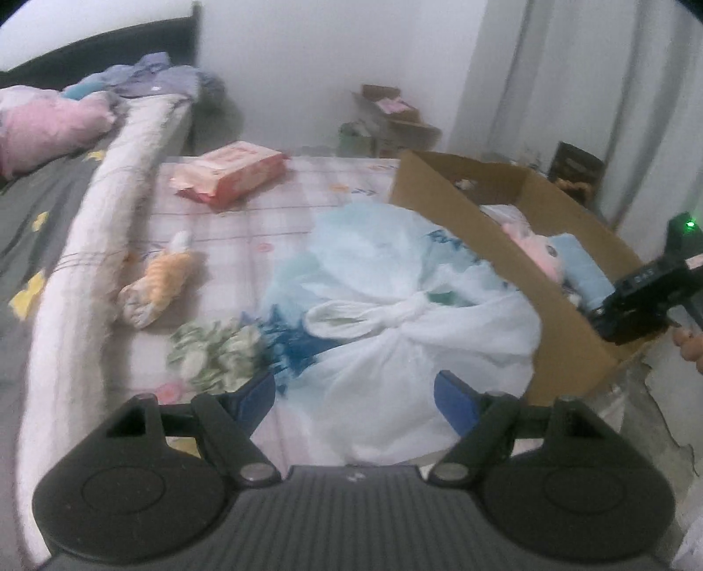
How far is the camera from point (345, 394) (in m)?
0.210

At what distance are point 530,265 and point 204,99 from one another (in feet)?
5.848

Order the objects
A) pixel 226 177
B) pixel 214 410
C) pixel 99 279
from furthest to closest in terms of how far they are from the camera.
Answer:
1. pixel 226 177
2. pixel 99 279
3. pixel 214 410

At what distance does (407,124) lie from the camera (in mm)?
1572

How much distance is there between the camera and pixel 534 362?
250 mm

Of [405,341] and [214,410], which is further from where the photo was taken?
[405,341]

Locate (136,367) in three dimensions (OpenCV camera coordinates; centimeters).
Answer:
(-19.6, 6.3, 23.7)

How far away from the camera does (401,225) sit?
0.262m

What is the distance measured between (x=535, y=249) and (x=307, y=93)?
1.804 m

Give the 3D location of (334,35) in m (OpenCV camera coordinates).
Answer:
(-0.138, -1.494, 1.438)

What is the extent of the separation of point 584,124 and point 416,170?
131.8cm

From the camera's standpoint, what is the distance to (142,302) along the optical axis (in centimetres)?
25.1

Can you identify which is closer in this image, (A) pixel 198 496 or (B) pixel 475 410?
(A) pixel 198 496

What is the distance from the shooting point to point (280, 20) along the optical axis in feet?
4.210

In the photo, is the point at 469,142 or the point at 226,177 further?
the point at 469,142

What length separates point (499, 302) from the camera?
0.200m

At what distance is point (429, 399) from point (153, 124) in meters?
0.850

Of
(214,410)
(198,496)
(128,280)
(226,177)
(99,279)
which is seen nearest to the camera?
(198,496)

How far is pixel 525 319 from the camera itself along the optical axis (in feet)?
0.659

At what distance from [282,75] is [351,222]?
1.791 metres

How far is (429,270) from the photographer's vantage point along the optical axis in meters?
0.237

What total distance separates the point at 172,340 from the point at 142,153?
42.8 cm

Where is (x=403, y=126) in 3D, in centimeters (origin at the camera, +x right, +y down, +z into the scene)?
(24.1, -91.3, 158.2)
